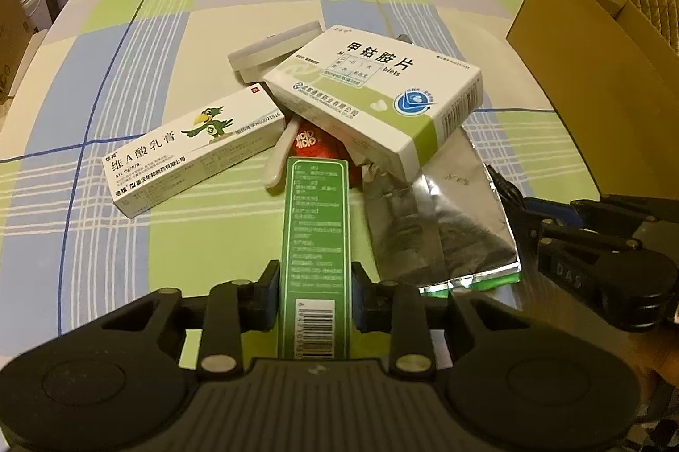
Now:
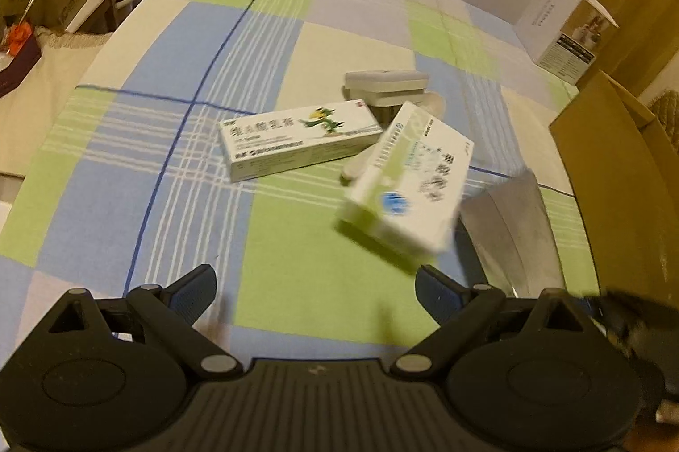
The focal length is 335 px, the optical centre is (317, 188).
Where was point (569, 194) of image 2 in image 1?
[548, 110]
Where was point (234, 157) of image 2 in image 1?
[114, 195]
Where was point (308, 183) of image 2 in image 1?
[205, 195]
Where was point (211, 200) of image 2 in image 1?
[111, 245]
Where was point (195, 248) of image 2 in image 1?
[104, 301]
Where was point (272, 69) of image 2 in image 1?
[157, 78]
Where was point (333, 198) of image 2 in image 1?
[240, 203]
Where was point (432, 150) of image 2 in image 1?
moved
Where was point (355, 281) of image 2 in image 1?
hidden
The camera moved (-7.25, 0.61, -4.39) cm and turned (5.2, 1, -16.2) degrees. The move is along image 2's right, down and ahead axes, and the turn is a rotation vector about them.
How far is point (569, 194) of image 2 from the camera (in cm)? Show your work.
Match in image 1: (548, 110)
Lens distortion: too large to triangulate
Depth ≈ 34.0 cm
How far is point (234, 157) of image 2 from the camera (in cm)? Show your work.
Match in image 1: (114, 195)
Lens distortion: too large to triangulate
Depth ≈ 22.1 cm
